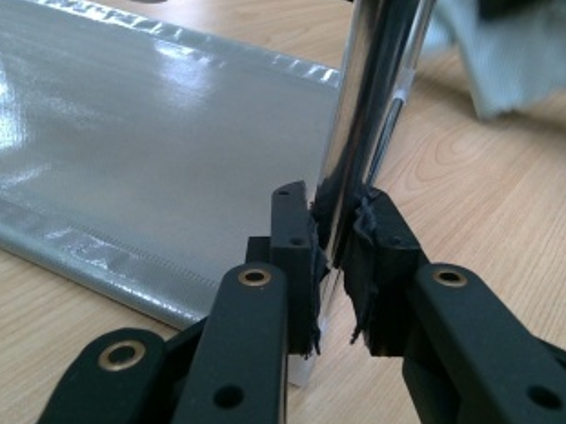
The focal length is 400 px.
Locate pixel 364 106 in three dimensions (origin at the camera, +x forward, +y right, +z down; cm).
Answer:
(7.7, 1.6, -2.1)

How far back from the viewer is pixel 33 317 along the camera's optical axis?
15.0 centimetres

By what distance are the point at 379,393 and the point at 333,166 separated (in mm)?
99

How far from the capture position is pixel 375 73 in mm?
72

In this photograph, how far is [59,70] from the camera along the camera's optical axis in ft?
0.957

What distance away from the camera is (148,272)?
17.1 cm

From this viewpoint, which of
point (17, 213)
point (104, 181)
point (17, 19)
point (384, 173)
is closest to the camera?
point (17, 213)

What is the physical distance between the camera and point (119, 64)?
0.313 metres

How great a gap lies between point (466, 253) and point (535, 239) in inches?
1.96

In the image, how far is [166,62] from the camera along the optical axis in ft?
1.070

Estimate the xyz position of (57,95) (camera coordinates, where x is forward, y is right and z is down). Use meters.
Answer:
(0.266, -0.152, -0.079)

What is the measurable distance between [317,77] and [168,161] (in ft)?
0.569

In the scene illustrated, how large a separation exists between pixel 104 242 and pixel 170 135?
0.308 ft

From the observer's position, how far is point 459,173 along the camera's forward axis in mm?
261

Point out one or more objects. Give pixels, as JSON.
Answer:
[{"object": "grey mesh panel", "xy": [84, 130]}]

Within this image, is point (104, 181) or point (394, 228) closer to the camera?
point (394, 228)

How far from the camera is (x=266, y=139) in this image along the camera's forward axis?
0.857ft

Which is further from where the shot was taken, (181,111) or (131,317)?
(181,111)
